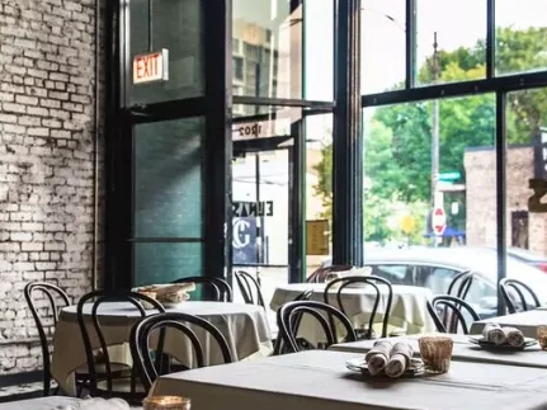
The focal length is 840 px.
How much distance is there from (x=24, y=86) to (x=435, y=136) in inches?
142

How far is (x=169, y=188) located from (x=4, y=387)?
2.39m

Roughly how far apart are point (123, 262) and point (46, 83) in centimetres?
177

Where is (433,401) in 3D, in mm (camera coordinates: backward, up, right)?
(-2002, -460, 369)

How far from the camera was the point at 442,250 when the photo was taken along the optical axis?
7516mm

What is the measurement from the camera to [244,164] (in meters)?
7.79

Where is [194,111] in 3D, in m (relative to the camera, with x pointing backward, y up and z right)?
(-7.74, 0.86, -0.73)

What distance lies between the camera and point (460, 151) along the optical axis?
7.51 metres

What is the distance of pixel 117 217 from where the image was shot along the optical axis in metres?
7.81

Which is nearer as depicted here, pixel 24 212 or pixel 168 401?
pixel 168 401

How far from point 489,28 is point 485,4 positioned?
0.21m

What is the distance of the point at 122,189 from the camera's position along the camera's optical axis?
7835 millimetres

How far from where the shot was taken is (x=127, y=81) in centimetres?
792

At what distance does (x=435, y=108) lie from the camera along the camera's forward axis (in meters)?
7.64

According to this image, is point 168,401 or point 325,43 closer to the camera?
point 168,401

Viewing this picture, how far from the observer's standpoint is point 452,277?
7345 millimetres

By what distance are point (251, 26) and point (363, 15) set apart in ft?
3.34

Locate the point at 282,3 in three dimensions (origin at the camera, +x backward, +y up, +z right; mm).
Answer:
(-8094, 1885, 66)

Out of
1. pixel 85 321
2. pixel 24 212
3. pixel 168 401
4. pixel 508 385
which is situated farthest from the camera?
pixel 24 212

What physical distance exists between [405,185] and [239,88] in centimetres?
175

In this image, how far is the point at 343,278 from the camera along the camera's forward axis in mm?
5714

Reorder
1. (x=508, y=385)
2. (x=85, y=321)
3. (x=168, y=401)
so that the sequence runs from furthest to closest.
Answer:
(x=85, y=321) > (x=508, y=385) > (x=168, y=401)

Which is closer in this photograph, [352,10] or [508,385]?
[508,385]
